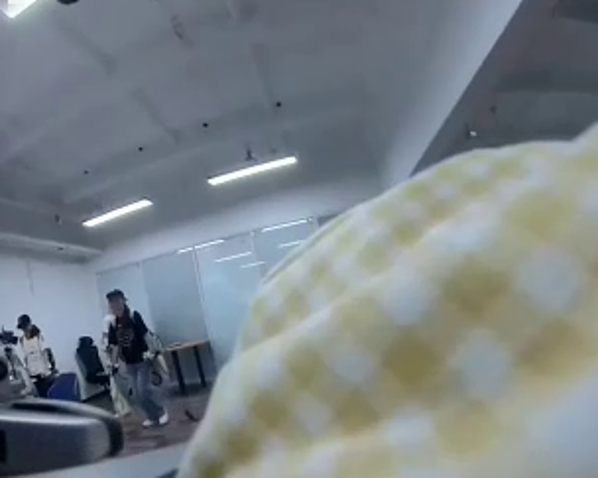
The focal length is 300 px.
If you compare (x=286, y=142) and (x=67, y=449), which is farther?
(x=286, y=142)

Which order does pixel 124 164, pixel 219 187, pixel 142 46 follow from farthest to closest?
pixel 219 187
pixel 124 164
pixel 142 46

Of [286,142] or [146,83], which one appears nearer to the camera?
[146,83]

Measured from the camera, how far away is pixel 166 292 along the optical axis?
4.756 metres

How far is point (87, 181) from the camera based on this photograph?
4158 mm

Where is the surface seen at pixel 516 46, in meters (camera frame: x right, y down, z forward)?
(1.111, -1.075, 1.257)

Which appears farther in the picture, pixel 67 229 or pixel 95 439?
pixel 67 229

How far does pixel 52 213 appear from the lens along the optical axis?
4108 millimetres

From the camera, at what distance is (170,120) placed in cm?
363.3

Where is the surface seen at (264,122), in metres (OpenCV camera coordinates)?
(-0.482, -1.618, 4.108)

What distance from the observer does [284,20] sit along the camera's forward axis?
2.618m

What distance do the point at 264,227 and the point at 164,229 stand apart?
173.9 cm

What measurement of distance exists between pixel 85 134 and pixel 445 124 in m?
3.987

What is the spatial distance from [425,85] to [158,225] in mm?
4456

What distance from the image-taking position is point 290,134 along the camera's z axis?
443.5 centimetres

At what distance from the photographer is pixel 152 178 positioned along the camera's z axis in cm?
453.1

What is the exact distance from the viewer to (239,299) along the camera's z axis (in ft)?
15.259

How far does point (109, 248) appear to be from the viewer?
495.8cm

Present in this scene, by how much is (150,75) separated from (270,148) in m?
2.156

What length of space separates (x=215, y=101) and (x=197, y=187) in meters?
1.776

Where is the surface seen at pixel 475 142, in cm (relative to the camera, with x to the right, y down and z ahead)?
(286.2, -168.6, 445.9)

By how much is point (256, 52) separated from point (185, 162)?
2050 mm

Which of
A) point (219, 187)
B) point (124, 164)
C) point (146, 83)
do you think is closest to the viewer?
point (146, 83)
